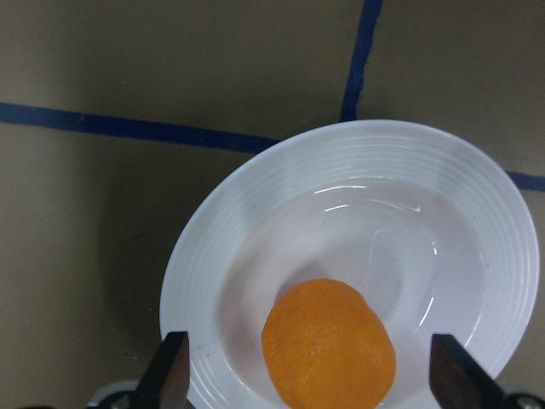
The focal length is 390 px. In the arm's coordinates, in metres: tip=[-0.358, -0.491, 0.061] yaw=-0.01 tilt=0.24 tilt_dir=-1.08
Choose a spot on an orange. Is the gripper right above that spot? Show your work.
Orange: at (328, 348)
Where the gripper would land: (282, 267)
Gap right in the picture ≈ 0.015 m
Gap up in the picture ≈ -0.020 m
Picture right, in the arm's axes = (cos(yaw), sin(yaw)) = (cos(-0.01), sin(-0.01)) = (1.000, -0.010)
Picture up, in the arm's axes = (-sin(yaw), cos(yaw)) = (0.010, 1.000)
Move = gap right * picture right + gap up * picture up = 0.015 * (1.000, -0.010) + (-0.020) * (0.010, 1.000) = (0.015, -0.020) m
Goal = tip + move = (-0.358, -0.491) + (0.015, -0.020) = (-0.343, -0.511) m
Length of the move = sqrt(0.015^2 + (-0.020)^2) = 0.025 m
Lined up (within 0.02 m)? 0.025 >= 0.02, so no
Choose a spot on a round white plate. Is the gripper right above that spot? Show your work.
Round white plate: at (394, 209)
Where the gripper would land: (282, 267)
Gap right in the picture ≈ 0.061 m
Gap up in the picture ≈ 0.035 m
Picture right, in the arm's axes = (cos(yaw), sin(yaw)) = (cos(-0.01), sin(-0.01)) = (1.000, -0.010)
Picture up, in the arm's axes = (-sin(yaw), cos(yaw)) = (0.010, 1.000)
Move = gap right * picture right + gap up * picture up = 0.061 * (1.000, -0.010) + 0.035 * (0.010, 1.000) = (0.061, 0.034) m
Goal = tip + move = (-0.358, -0.491) + (0.061, 0.034) = (-0.297, -0.457) m
Length of the move = sqrt(0.061^2 + 0.034^2) = 0.070 m
Lined up (within 0.02 m)? 0.070 >= 0.02, so no
